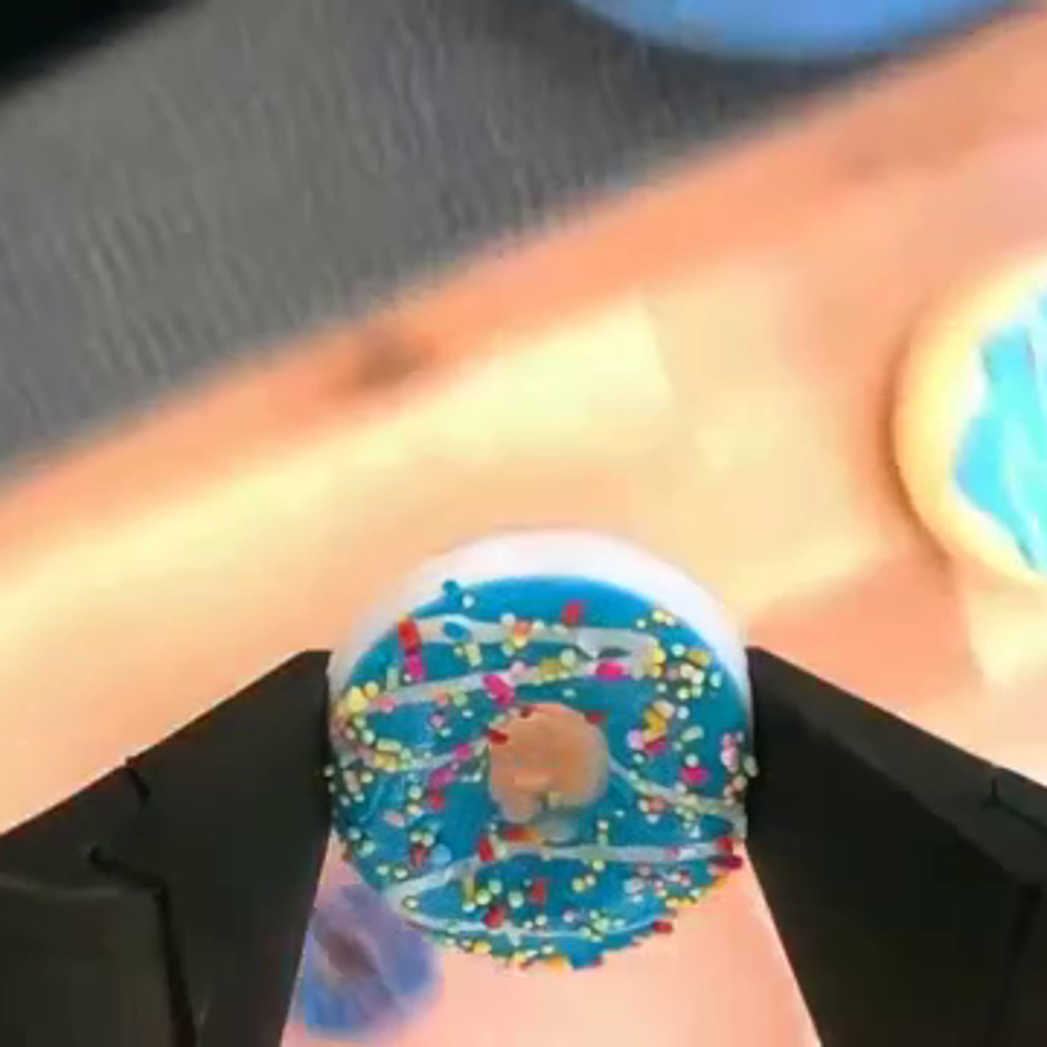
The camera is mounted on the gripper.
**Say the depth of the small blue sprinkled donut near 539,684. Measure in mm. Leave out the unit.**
88

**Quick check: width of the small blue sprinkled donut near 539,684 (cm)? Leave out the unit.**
4.1

